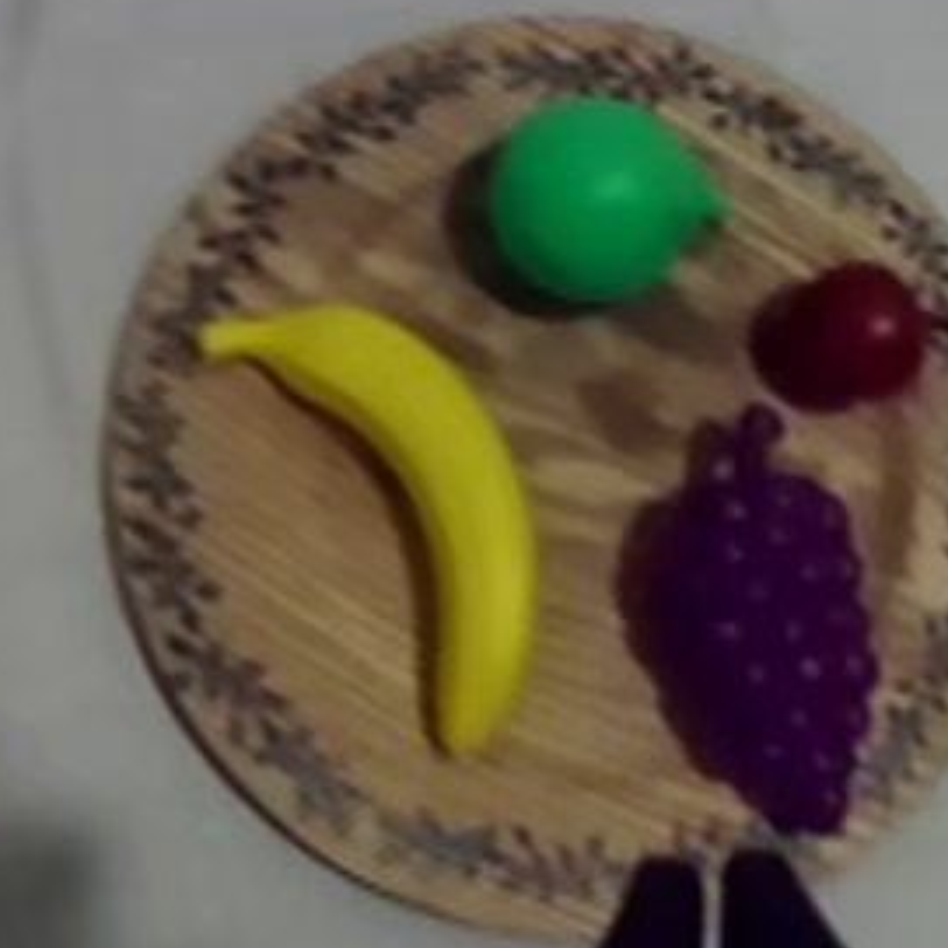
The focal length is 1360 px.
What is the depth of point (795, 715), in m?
0.418
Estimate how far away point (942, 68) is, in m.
0.527
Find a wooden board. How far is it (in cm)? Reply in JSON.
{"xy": [257, 519], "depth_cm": 40.9}
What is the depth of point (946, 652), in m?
0.478
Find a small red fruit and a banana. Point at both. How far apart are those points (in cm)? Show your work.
Small red fruit: at (837, 334), depth ≈ 44.7 cm
Banana: at (341, 351), depth ≈ 39.8 cm
Difference in the image plane ≈ 15.7 cm
Depth difference = 44.7 − 39.8 = 4.9 cm
Distance = √(difference in the image plane² + depth difference²) = √(15.7² + 4.9²) = 16.4 cm
